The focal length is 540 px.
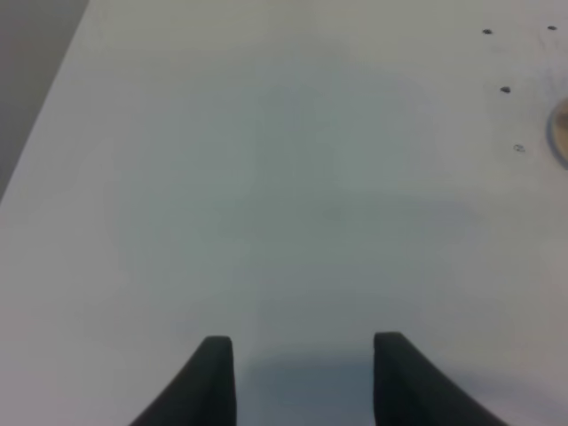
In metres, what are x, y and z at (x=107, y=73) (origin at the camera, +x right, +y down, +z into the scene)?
(-0.154, -0.121, 0.461)

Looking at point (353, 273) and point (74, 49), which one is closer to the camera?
point (353, 273)

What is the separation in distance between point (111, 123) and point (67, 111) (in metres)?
0.041

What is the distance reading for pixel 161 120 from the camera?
0.425m

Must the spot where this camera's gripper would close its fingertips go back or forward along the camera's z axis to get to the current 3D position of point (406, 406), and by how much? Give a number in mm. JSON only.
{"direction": "back", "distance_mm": 31}

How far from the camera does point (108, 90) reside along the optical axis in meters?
0.448

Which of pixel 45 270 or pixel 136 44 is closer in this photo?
pixel 45 270

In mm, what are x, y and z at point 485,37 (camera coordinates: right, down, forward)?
(169, -153, 468)

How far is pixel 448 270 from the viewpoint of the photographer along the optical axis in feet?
1.112

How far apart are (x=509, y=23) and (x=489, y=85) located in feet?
0.285

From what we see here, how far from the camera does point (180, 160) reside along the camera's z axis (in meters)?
0.400

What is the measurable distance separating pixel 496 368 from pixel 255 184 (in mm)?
195

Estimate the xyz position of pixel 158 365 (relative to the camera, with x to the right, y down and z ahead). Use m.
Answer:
(-0.074, 0.085, 0.308)

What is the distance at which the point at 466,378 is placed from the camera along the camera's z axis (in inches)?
11.81

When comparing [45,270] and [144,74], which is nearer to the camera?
[45,270]

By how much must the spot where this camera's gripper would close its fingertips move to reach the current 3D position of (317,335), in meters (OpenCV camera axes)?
(0.013, 0.040, 0.192)

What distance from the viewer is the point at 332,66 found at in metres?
0.456

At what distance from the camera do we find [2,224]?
372 mm

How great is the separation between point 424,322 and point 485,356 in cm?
3.7

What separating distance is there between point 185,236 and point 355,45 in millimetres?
233

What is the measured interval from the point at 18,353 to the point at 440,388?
0.946ft

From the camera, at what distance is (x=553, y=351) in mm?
307

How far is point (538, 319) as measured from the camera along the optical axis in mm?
318

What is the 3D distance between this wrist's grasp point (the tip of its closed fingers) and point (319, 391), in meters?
0.186

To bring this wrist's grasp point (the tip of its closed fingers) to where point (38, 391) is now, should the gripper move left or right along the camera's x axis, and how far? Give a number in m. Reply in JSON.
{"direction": "left", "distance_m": 0.140}
